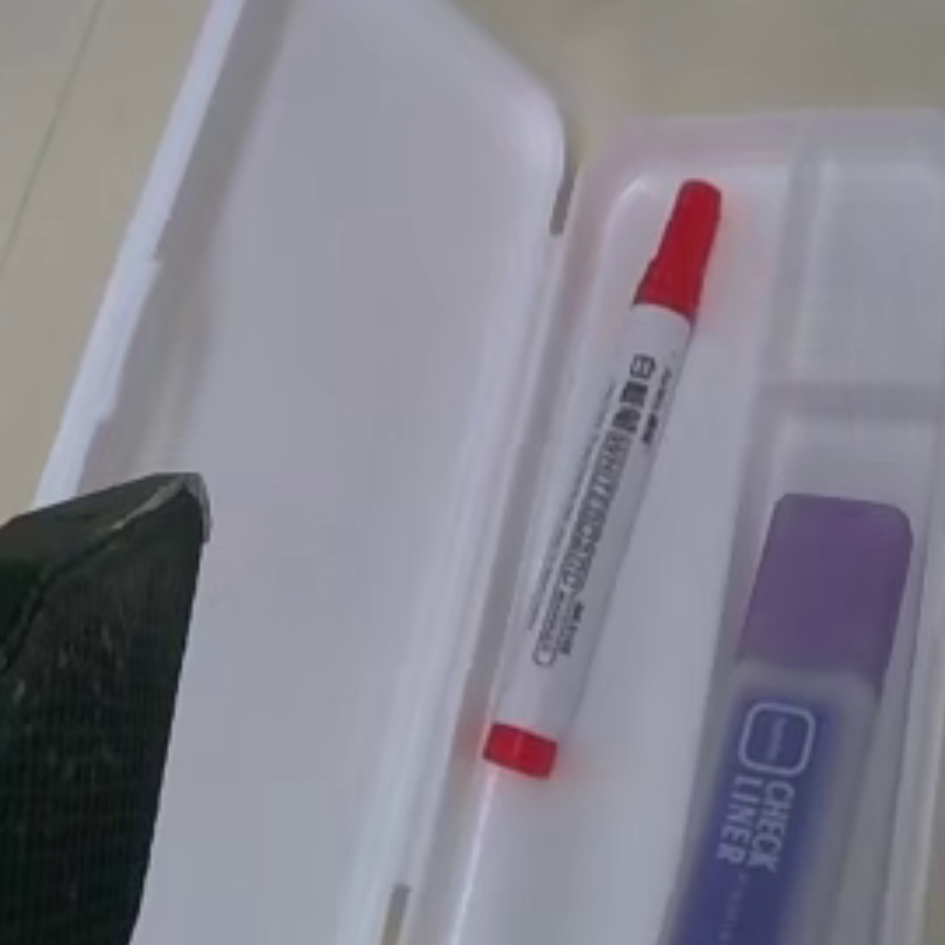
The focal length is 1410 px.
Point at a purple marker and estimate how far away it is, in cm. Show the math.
Position in the image: (782, 775)
Edge pixels: (704, 780), (853, 816)
Size in pixels = √((853 − 704)² + (816 − 780)²) = 153 px
Physical size ≈ 2.7 cm
Distance = focal length × physical size ÷ size in pixels = 1410 × 2.7 ÷ 153 = 24.9 cm
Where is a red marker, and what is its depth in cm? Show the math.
Position in the image: (547, 652)
Edge pixels: (514, 766), (697, 182)
Size in pixels = √((697 − 514)² + (766 − 182)²) = 612 px
Physical size ≈ 12.4 cm
Distance = focal length × physical size ÷ size in pixels = 1410 × 12.4 ÷ 612 = 28.6 cm
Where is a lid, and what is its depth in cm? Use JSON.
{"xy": [316, 320], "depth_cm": 25.8}
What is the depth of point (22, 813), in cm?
6.8
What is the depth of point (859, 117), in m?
0.300
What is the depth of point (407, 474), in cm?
27.6
